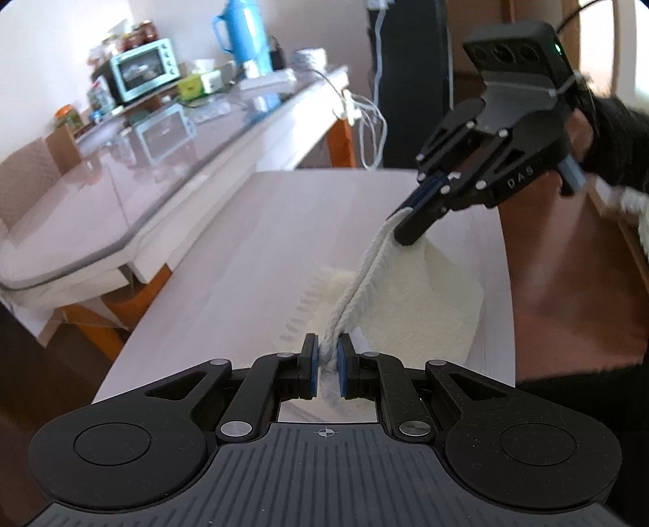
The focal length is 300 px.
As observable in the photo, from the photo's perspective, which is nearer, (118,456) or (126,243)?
(118,456)

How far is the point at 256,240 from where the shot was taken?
1.243 ft

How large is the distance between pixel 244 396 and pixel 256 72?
0.923 metres

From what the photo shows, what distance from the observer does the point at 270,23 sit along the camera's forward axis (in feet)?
3.493

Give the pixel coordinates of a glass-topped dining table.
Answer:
[134,179]

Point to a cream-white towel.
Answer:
(426, 292)

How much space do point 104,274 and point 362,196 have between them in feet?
1.121

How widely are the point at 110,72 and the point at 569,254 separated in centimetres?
252.1

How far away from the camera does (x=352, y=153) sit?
1.097 meters

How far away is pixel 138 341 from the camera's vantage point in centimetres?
29.4

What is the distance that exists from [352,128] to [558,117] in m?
1.049

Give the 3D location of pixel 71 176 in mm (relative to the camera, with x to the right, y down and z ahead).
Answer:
(-729, -266, 617)

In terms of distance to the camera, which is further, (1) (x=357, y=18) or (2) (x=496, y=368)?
(1) (x=357, y=18)

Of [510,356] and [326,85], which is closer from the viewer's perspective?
[510,356]

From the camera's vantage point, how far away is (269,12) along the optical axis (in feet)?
3.386

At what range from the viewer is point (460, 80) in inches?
128.86

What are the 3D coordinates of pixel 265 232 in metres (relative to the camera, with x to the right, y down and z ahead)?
(-0.077, -0.046, 0.387)

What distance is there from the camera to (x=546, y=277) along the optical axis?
105.5 cm

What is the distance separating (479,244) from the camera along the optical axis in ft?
1.014

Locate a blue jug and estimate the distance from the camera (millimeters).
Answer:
(243, 33), 740 millimeters

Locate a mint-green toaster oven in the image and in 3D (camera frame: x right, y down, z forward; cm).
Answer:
[145, 73], at (-103.4, -112.2, 125.7)
